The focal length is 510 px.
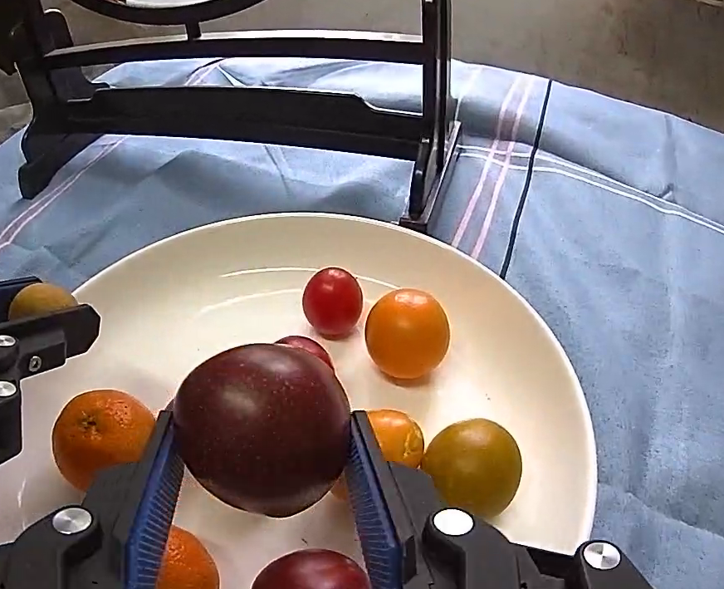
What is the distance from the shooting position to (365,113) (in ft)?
1.050

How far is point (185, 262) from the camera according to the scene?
0.260 m

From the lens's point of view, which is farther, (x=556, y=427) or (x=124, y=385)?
(x=124, y=385)

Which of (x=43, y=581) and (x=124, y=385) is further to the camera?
(x=124, y=385)

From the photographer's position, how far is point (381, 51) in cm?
28.4

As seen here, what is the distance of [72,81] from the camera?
1.281ft

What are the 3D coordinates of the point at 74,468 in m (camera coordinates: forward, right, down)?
(0.164, -0.107, 0.068)

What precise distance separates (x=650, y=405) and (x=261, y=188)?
285 millimetres

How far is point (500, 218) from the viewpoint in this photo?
326mm

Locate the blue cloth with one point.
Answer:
(717, 329)

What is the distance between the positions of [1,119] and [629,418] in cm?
131.4

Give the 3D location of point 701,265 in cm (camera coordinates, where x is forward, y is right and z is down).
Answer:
(28.6, 23.0, -1.9)

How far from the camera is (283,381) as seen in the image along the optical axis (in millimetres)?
103

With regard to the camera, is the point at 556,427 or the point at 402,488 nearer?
the point at 402,488

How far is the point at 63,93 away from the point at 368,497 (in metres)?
0.455

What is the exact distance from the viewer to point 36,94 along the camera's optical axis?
0.359m

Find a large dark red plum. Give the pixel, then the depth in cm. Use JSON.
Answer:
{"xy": [261, 426], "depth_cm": 9.8}

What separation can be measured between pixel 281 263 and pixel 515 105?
0.280 metres

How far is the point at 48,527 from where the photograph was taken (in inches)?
2.54
